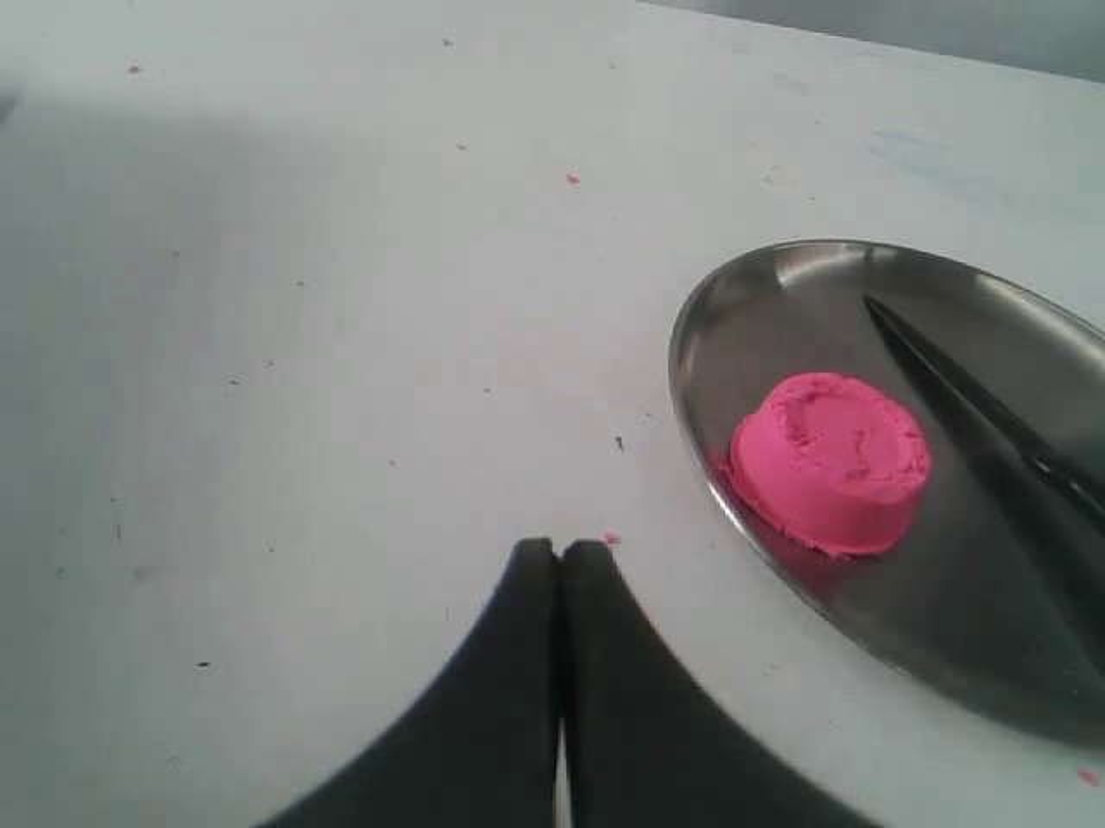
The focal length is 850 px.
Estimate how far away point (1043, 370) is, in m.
0.420
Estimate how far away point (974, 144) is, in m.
0.614
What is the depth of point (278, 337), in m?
0.330
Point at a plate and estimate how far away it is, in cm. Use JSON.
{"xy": [708, 328], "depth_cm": 38.4}
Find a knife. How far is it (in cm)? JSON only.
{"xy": [985, 414], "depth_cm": 38.5}
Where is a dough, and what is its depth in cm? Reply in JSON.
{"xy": [831, 464], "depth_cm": 30.1}
